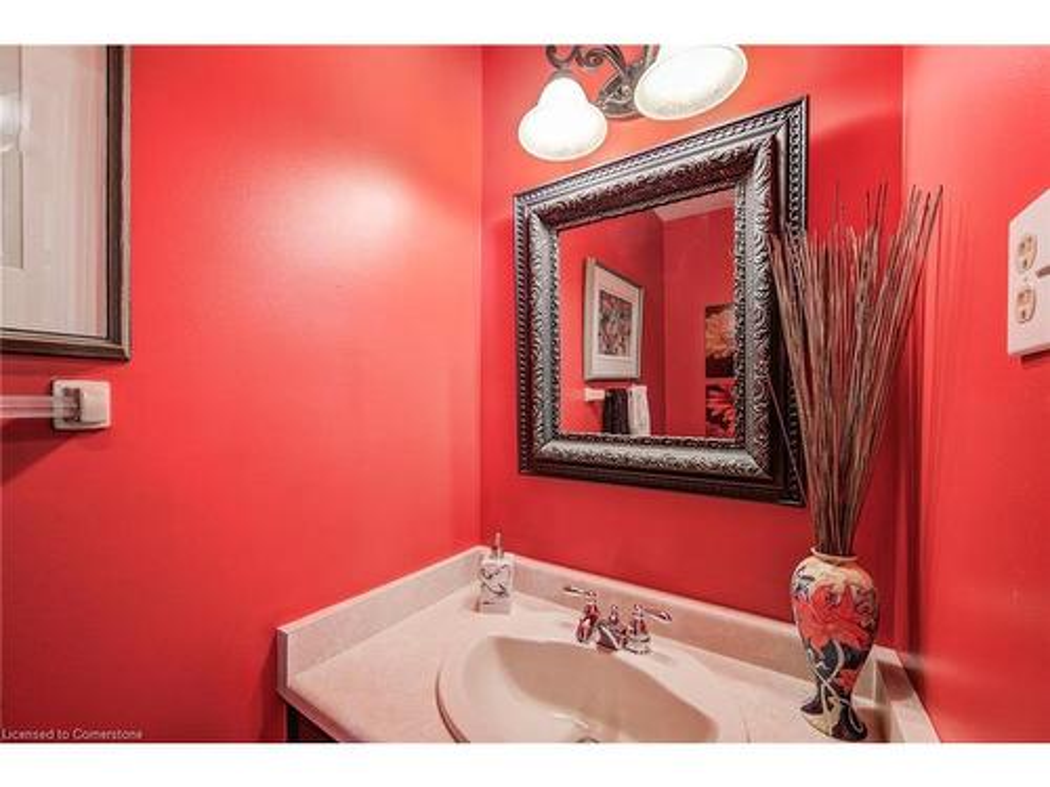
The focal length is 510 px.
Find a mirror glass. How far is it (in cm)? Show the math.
Location: (649, 322)
Endpoints: (637, 435), (666, 204)
Span in the image = √((666 - 637)² + (435 - 204)²) = 233 px
Real span ≈ 45.8 cm
Distance from the camera = focal length · real span / span in the image = 510 · 45.8 / 233 = 100.2 cm
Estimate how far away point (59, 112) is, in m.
0.66
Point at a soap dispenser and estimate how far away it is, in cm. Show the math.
Location: (496, 580)
Endpoints: (494, 611), (498, 532)
Span in the image = √((498 - 494)² + (611 - 532)²) = 79 px
Real span ≈ 16.7 cm
Distance from the camera = focal length · real span / span in the image = 510 · 16.7 / 79 = 107.8 cm
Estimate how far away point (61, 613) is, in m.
0.67
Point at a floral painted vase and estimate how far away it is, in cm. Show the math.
Location: (834, 636)
Endpoints: (828, 555), (841, 739)
Span in the image = √((841 - 828)² + (739 - 555)²) = 184 px
Real span ≈ 26.2 cm
Distance from the camera = focal length · real span / span in the image = 510 · 26.2 / 184 = 72.6 cm
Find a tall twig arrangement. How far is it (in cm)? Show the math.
Location: (849, 347)
Endpoints: (820, 548), (883, 187)
Span in the image = √((883 - 820)² + (548 - 187)²) = 366 px
Real span ≈ 51.7 cm
Distance from the camera = focal length · real span / span in the image = 510 · 51.7 / 366 = 72.0 cm
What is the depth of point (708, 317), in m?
0.95
